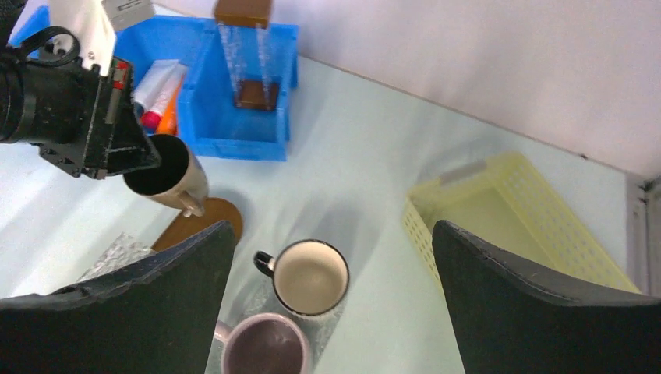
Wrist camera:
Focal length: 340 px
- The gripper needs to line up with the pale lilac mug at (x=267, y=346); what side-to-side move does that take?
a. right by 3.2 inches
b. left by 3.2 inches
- b.
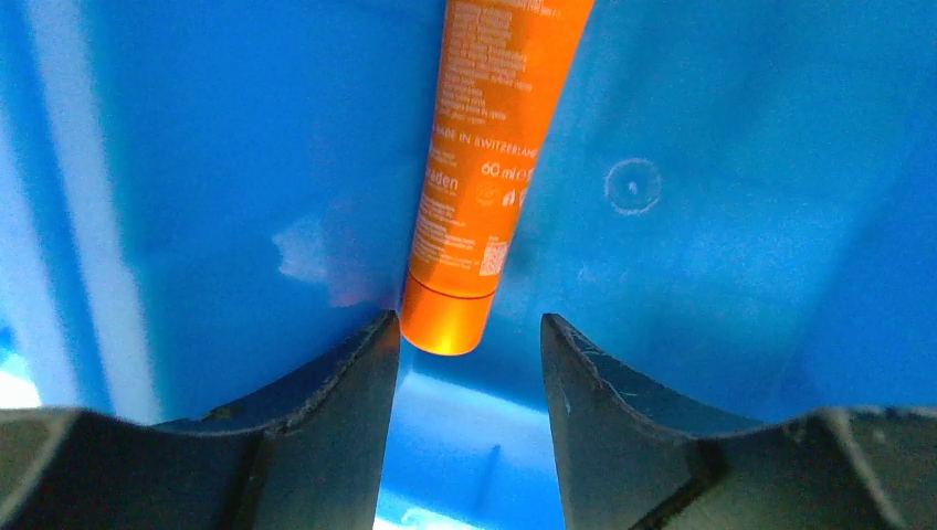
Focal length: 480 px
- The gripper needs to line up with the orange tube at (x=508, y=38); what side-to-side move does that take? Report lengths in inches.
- right by 0.4 inches
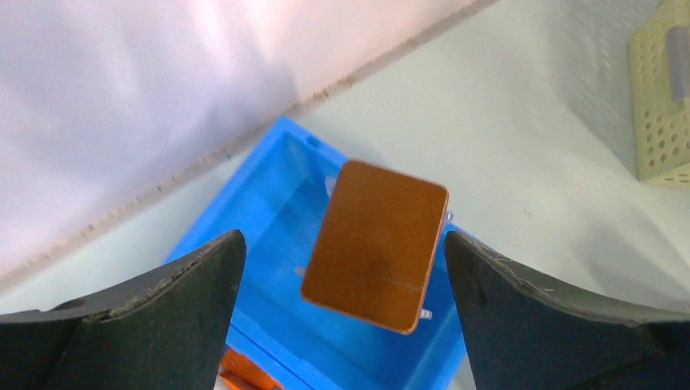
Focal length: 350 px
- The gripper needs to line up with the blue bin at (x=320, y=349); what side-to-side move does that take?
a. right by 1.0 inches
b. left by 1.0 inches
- b.
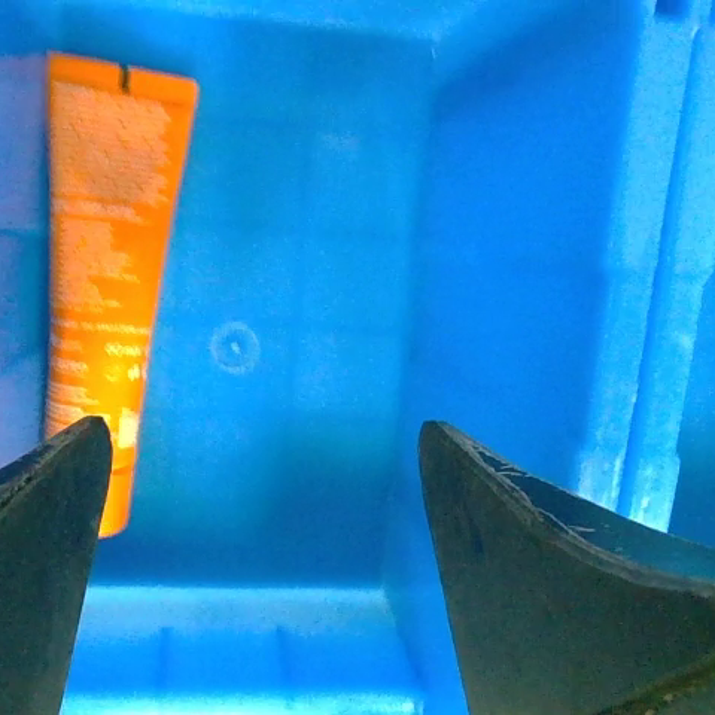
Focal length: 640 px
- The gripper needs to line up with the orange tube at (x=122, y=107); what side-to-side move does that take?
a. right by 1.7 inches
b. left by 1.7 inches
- b.
